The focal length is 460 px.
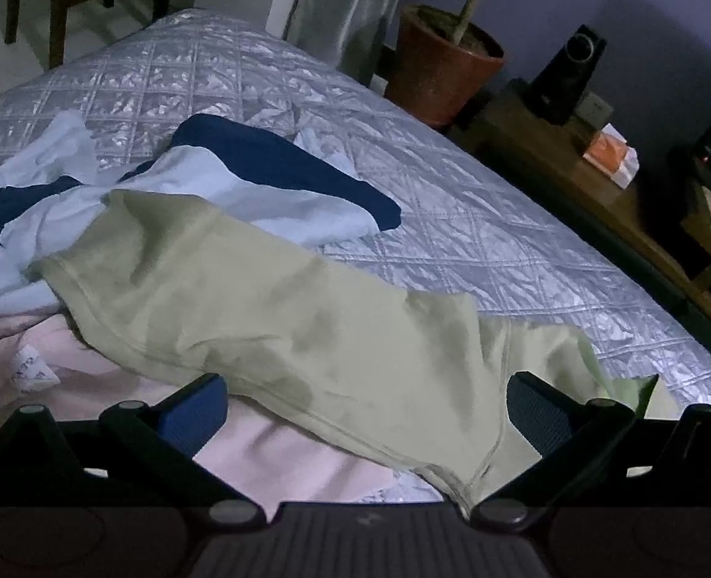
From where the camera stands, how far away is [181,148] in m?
0.291

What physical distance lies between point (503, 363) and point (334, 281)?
0.150 metres

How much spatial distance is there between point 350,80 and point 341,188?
0.771ft

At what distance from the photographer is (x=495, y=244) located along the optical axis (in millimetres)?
407

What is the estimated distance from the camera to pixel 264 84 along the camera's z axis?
1.446ft

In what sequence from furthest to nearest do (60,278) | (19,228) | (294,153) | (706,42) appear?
(706,42), (294,153), (19,228), (60,278)

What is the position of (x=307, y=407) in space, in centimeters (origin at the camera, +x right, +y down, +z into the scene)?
(-2.5, 6.2, 23.5)

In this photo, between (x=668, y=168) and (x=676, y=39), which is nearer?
(x=676, y=39)

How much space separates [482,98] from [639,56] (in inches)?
19.23

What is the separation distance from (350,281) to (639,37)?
1172mm

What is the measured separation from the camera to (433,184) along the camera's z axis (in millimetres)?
424

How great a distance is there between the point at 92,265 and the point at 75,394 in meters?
0.062

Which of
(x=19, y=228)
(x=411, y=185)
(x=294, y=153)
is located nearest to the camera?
(x=19, y=228)

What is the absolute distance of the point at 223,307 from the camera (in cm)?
24.2

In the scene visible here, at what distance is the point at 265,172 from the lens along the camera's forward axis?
1.081 feet

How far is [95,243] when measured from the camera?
0.204 metres

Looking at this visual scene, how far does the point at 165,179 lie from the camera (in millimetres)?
273

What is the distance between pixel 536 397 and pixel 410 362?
0.166 metres

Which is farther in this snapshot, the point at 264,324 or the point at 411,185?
the point at 411,185

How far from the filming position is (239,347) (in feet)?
0.747

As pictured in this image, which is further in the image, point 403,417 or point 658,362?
point 658,362

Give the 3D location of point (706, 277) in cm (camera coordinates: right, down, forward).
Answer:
(75.4, -1.5, 77.3)

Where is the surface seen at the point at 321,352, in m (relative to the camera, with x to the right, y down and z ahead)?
(-0.019, 0.036, 0.257)
